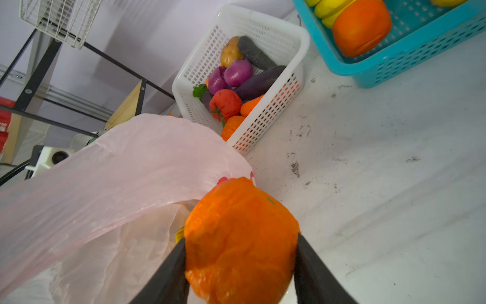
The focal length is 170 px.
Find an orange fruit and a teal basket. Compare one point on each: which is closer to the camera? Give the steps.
Orange fruit: at (242, 230), depth ≈ 8.0 cm
Teal basket: at (429, 27), depth ≈ 16.2 cm
Depths: 8.0 < 16.2
Closer: orange fruit
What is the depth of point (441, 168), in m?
0.201
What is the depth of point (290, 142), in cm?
33.4
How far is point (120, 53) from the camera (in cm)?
56.0
